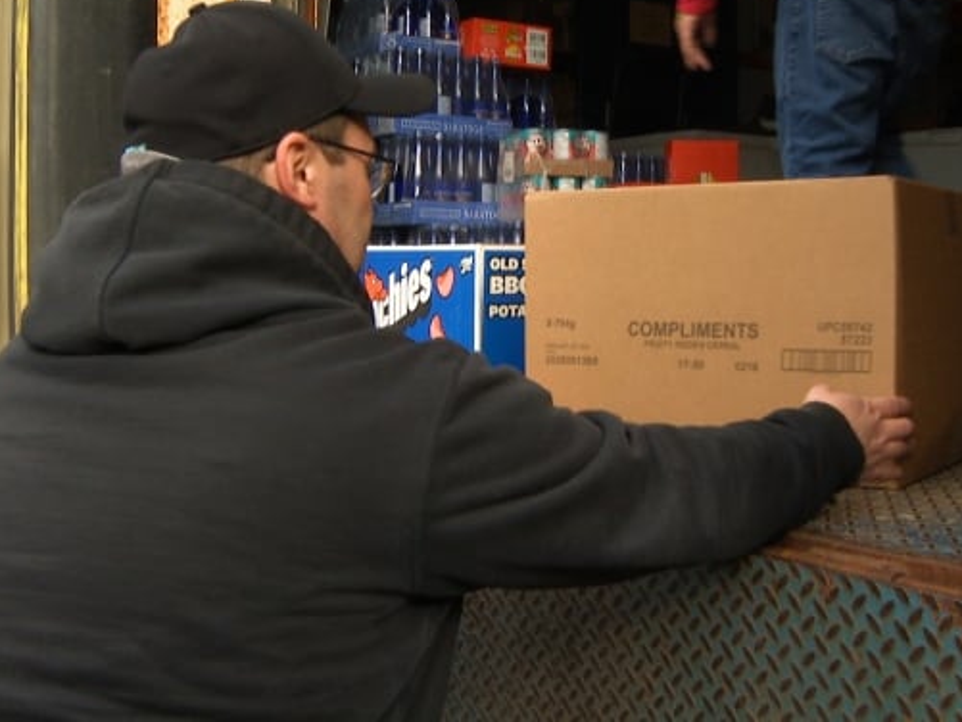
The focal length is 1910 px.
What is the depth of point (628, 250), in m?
2.198
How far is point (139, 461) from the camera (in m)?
1.721
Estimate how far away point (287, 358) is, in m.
1.733
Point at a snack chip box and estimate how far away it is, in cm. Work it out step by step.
Pixel: (452, 296)
Edges: (361, 269), (525, 315)
Size in pixels = sqrt((525 - 361)**2 + (315 - 269)**2) = 170 px
Physical size ~ 24.9 cm
Depth = focal length * physical size / size in pixels = 1910 * 24.9 / 170 = 279.8 cm
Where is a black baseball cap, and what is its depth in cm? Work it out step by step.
Pixel: (248, 85)
Edges: (125, 89), (425, 77)
Size in pixels = sqrt((425 - 125)**2 + (89 - 77)**2) = 300 px
Physical size ~ 29.5 cm
Depth = focal length * physical size / size in pixels = 1910 * 29.5 / 300 = 187.8 cm
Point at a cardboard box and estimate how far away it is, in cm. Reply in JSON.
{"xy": [765, 300], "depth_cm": 212.0}
